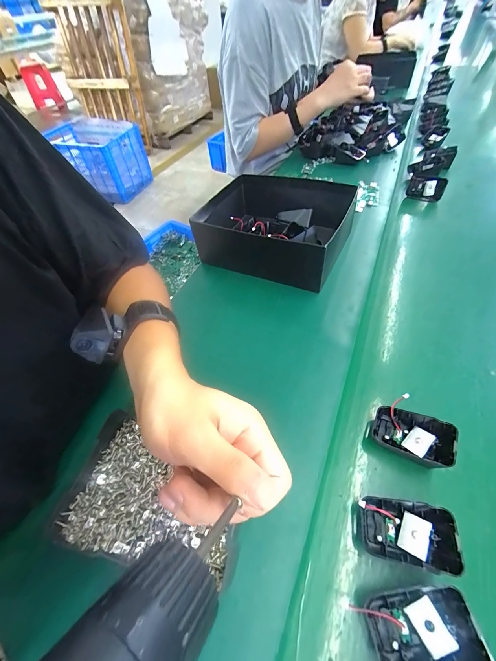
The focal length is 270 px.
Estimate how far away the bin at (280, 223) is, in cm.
47.7
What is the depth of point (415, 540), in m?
0.21
